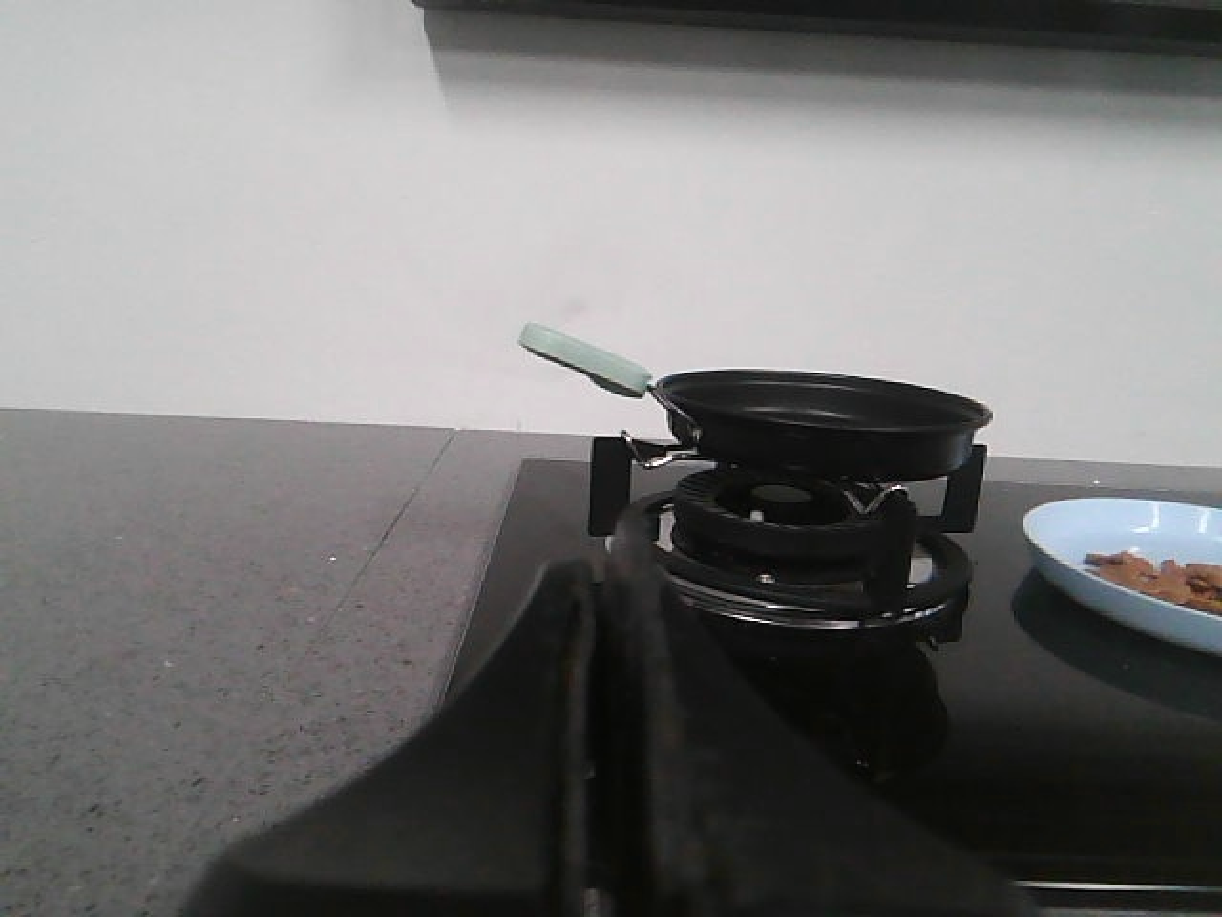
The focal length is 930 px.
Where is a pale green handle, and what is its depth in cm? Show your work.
Pixel: (617, 373)
Endpoints: (522, 334), (647, 387)
Size in the image = sqrt((647 - 522)^2 + (387 - 334)^2) = 136 px
True size: about 6.2 cm
Distance = focal length * true size / size in the image = 930 * 6.2 / 136 = 42.4 cm
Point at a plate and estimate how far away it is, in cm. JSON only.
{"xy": [1066, 530], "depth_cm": 52.8}
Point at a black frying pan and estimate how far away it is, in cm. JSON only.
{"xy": [766, 438], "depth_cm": 40.7}
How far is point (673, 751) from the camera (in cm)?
7.4
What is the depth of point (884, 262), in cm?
73.0
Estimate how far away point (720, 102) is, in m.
0.700
